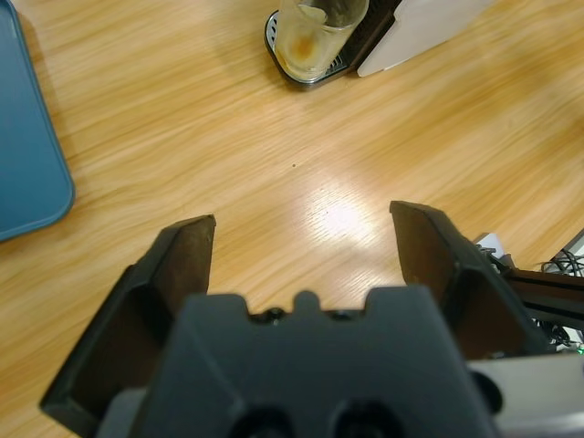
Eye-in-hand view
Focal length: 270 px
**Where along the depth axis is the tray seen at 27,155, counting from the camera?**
251 mm.

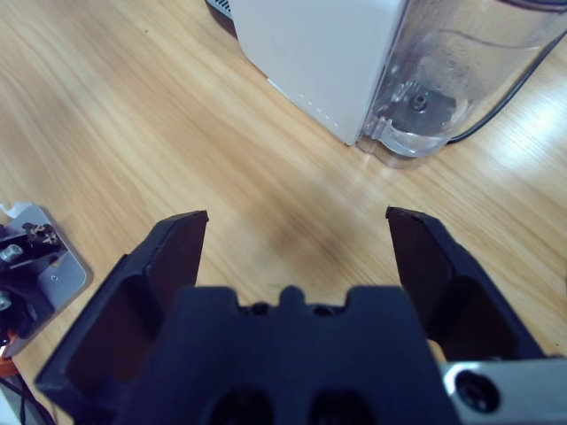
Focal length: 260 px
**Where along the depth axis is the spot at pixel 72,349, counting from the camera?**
52 mm.

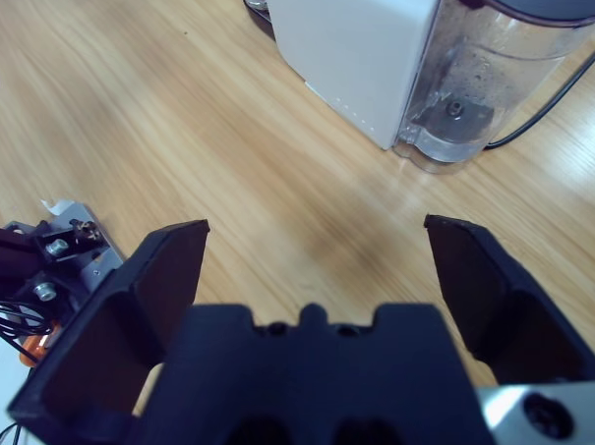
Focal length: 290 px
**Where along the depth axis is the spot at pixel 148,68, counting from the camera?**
375 mm.

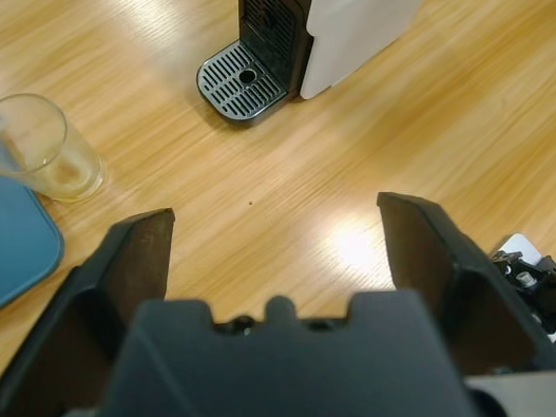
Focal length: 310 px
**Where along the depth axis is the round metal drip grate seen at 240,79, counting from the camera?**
353 mm.

